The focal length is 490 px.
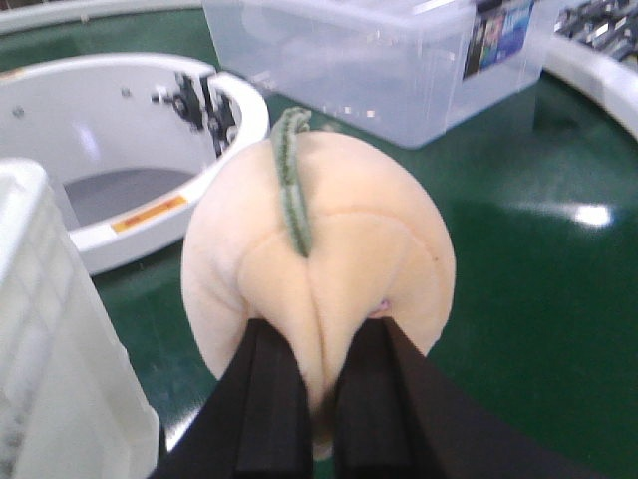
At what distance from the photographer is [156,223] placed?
1.755 ft

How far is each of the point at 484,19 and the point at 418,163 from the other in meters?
0.19

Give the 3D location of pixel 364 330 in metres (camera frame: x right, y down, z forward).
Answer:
(0.010, 0.022, 0.104)

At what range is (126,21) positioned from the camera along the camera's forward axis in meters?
1.32

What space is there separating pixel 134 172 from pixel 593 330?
0.89 metres

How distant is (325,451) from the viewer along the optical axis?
0.11 meters

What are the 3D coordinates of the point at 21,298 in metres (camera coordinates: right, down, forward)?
(-0.131, 0.033, 0.221)

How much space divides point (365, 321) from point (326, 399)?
19 mm

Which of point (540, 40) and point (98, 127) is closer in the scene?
point (540, 40)

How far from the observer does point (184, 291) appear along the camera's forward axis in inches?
5.09

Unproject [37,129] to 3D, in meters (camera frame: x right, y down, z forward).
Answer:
(-0.539, -0.186, 0.958)

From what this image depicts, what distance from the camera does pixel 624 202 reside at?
561 mm

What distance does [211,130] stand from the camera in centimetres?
87.0

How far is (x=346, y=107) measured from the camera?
75.0cm

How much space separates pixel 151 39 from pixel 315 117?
2.030 feet

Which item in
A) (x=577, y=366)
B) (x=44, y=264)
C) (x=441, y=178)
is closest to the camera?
(x=44, y=264)

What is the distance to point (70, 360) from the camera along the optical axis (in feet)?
0.89

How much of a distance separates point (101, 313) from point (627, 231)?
0.51 m

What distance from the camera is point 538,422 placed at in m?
0.36

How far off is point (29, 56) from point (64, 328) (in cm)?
107.9

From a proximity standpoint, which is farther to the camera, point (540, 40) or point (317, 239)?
point (540, 40)

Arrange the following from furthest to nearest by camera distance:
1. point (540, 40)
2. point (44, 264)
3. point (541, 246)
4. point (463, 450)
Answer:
1. point (540, 40)
2. point (541, 246)
3. point (44, 264)
4. point (463, 450)

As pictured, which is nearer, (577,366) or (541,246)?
(577,366)
